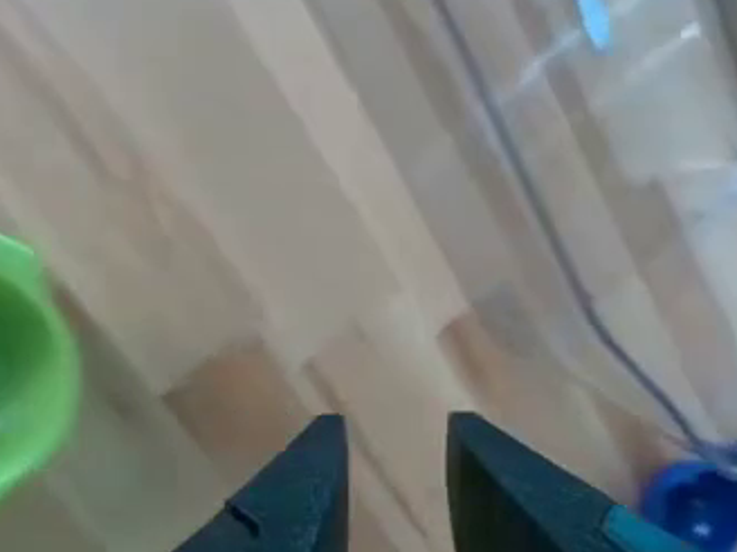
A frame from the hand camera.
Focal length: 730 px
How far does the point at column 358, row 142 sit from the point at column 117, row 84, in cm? 7.9 centimeters
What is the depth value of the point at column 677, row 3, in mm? 292 millimeters
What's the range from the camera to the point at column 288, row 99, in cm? 23.8 centimeters
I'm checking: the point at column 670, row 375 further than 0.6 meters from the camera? No
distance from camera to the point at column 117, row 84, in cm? 21.7 centimeters
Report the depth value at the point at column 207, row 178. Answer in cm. 23.1 centimeters
